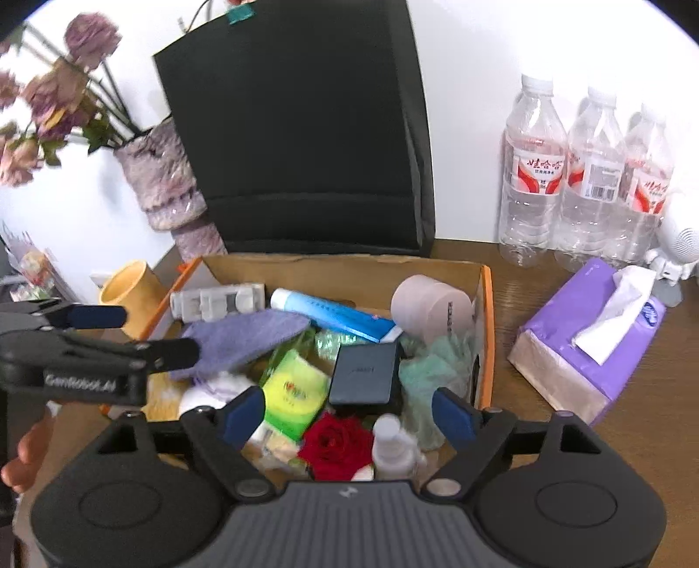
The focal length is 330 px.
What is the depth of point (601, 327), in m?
0.174
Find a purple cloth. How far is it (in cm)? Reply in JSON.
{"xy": [249, 339], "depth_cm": 28.5}
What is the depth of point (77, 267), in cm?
96.1
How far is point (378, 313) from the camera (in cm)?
33.6
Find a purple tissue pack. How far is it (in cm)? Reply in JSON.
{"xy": [586, 341], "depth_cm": 17.9}
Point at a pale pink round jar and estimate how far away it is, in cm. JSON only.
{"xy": [430, 308], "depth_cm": 25.2}
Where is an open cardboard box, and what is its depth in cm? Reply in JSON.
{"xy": [486, 302], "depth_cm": 23.6}
